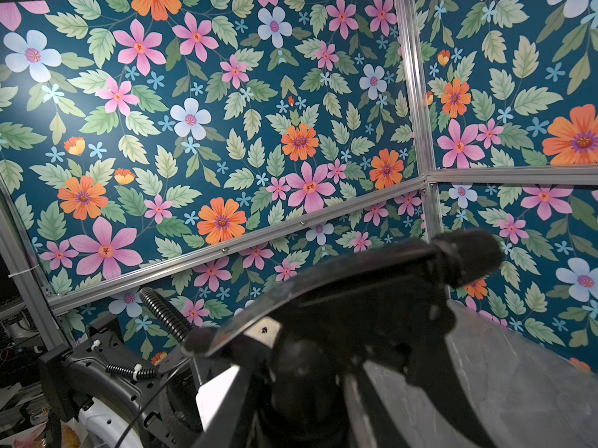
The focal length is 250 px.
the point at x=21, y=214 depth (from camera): 50.0 cm
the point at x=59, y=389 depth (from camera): 32.7 cm
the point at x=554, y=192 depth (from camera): 52.1 cm
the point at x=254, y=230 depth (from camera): 65.8 cm
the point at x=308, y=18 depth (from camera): 63.9 cm
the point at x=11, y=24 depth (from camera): 46.2 cm
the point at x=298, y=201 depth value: 68.7 cm
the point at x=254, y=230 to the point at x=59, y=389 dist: 42.8 cm
